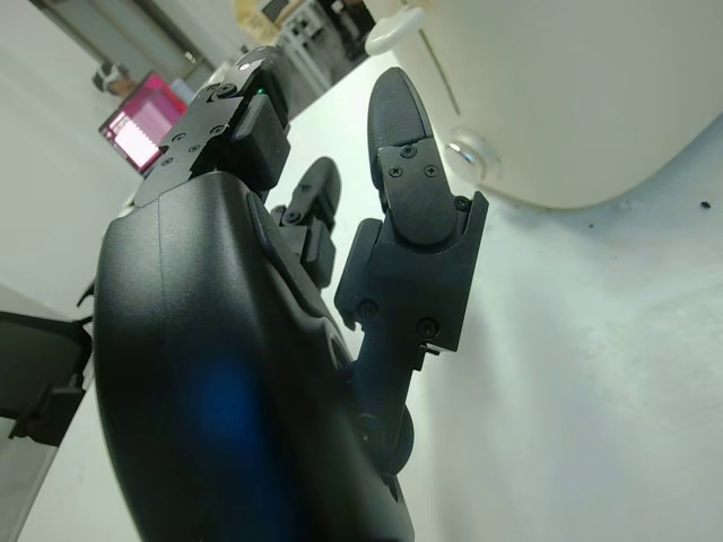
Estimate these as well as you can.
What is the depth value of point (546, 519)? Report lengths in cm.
10.8 cm
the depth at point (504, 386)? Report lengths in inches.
5.5 in
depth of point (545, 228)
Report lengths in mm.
169 mm
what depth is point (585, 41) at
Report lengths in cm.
10.8 cm
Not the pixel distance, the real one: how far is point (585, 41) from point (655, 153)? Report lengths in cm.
6.0 cm
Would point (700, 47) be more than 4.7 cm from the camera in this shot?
yep
